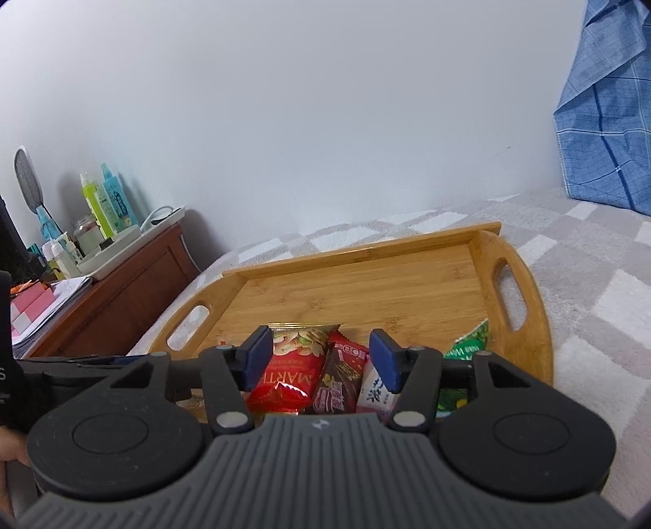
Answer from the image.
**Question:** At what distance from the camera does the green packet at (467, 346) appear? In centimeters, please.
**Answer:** 16.0

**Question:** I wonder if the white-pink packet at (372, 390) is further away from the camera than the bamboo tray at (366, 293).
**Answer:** no

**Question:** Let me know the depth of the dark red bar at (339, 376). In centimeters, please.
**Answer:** 18.7

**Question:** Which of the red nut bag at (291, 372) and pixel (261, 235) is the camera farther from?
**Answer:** pixel (261, 235)

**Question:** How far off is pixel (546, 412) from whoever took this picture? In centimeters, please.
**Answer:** 4.9

